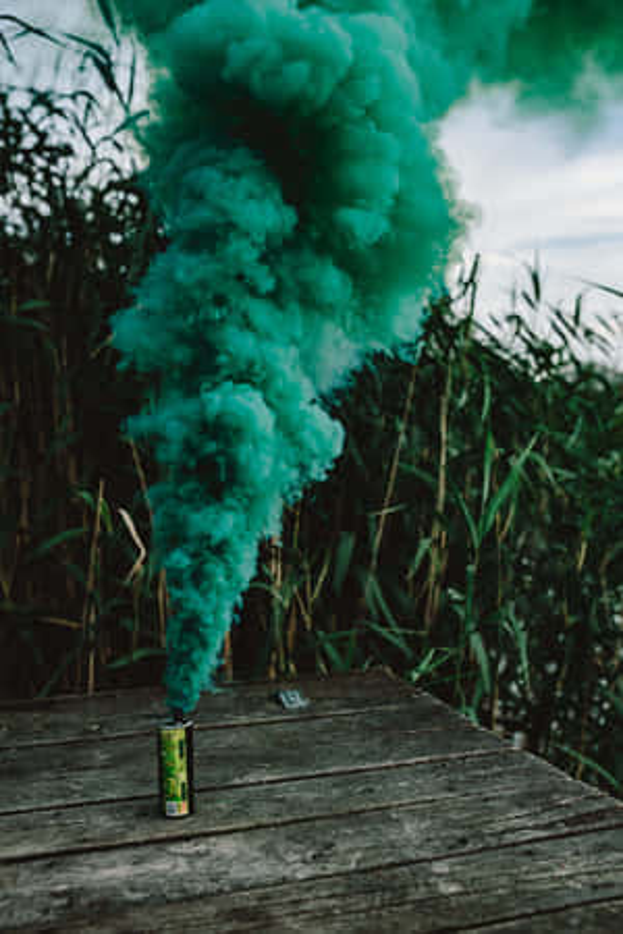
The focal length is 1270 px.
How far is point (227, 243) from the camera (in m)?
1.578
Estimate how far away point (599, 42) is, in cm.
173.9
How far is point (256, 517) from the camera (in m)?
1.660
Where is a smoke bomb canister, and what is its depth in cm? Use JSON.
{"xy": [175, 768], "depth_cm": 173.1}
